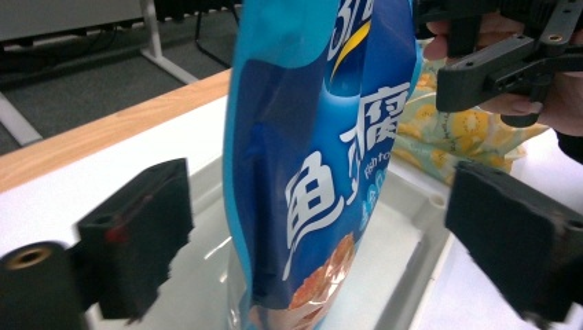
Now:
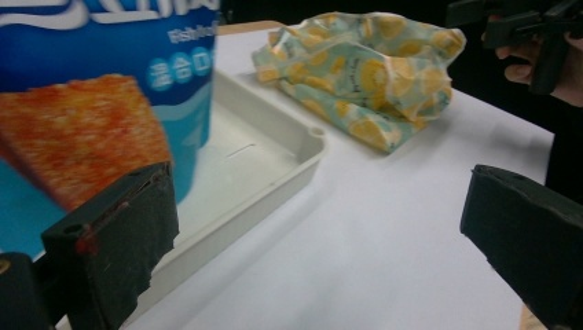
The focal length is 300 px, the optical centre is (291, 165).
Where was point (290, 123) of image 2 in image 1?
[406, 190]
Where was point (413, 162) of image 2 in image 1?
hidden
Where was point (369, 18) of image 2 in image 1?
hidden
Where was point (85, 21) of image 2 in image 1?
[342, 209]
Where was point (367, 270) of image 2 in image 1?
out of view
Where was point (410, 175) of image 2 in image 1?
hidden
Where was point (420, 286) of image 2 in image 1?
out of view
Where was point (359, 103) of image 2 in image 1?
[451, 150]
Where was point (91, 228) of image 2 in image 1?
on the gripper
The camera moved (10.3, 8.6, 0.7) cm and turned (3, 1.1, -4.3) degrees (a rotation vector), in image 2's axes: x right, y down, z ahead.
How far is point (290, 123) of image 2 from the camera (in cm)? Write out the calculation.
Same point in image 1: (406, 190)
Lens distortion: small
Corrected for the turn = (406, 190) rotated by (-3, -1.1, 4.3) degrees = (397, 214)
Parallax in x = 397 - 290 = 107 px
Pixels from centre = 397 - 291 = 106 px
Depth = (focal length * move right - pixels from centre * move ahead) / parallax = (300 * 10.3 - 106 * 0.7) / 107 = (3090 - 74.2) / 107 = 3015.8 / 107 = 28.2 cm
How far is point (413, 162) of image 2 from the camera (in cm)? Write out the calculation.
Same point in image 1: hidden, so can't triangulate
Depth by eye ~ 33.0 cm
